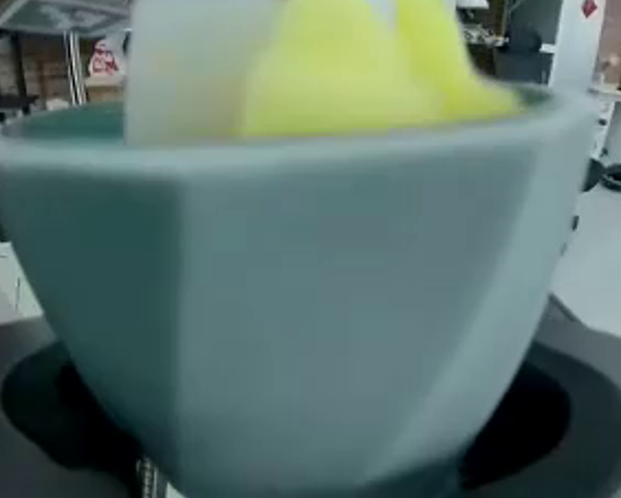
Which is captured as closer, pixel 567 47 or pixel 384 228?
pixel 384 228

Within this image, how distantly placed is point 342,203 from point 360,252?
0.048 ft

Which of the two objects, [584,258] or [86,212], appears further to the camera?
[584,258]

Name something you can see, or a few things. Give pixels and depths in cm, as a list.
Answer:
- grey-green cup (296, 289): 9.6 cm

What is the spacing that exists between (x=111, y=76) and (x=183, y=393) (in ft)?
5.831

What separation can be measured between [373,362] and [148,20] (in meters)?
0.122

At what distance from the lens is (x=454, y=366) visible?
109 millimetres

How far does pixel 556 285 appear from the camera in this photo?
4.857ft

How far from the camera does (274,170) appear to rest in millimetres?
83

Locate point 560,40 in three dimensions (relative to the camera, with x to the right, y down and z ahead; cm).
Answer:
(178.5, -130.4, 165.5)

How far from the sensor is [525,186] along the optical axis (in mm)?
87

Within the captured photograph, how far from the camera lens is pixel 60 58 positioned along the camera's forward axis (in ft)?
5.442

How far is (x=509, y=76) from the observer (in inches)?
57.55

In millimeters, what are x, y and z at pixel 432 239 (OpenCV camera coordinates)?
(34, -2, 92)

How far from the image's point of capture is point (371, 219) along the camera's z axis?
3.51 inches

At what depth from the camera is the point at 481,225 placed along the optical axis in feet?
0.297

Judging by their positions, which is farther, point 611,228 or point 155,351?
point 611,228

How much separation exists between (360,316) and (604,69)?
152.08 inches
